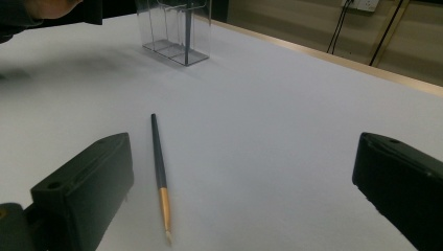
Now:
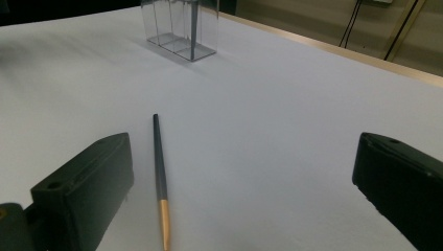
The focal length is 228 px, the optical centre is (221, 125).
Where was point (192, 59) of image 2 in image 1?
[186, 63]
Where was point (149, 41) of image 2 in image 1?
[145, 47]
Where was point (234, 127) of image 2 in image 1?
[227, 125]
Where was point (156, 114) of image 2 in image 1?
[153, 114]
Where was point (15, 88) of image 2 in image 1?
[16, 91]
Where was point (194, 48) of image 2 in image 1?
[188, 54]
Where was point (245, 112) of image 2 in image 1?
[237, 112]
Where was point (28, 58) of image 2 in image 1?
[27, 63]
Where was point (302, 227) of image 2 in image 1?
[289, 211]
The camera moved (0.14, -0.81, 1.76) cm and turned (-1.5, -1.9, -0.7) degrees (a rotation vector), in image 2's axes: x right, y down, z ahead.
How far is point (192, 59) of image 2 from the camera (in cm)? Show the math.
Same point in image 1: (186, 63)
Lens distortion: small
Without the rotation = (186, 63) rotated by (1.5, 1.9, 0.7) degrees = (194, 56)
Disparity in y = 56 - 59 = -3 px, too small to triangulate
Estimated depth ~ 34.4 cm
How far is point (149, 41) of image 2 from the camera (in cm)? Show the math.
Same point in image 1: (145, 47)
Lens distortion: small
Without the rotation = (145, 47) rotated by (1.5, 1.9, 0.7) degrees = (154, 40)
Disparity in x = 154 - 149 = 5 px, too small to triangulate
Estimated depth ~ 39.7 cm
